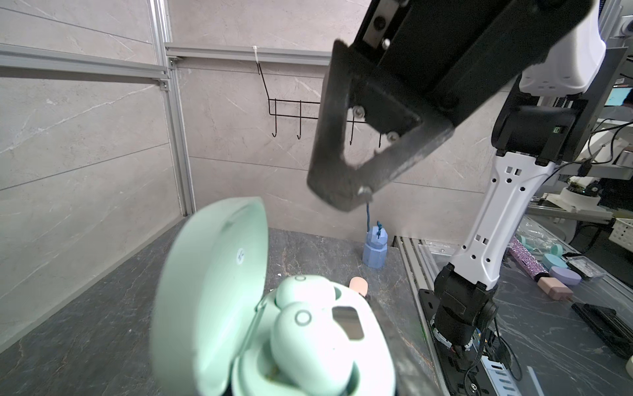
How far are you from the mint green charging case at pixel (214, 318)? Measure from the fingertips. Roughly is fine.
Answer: Straight-line range from the fingertips to the mint green charging case at pixel (214, 318): 5 centimetres.
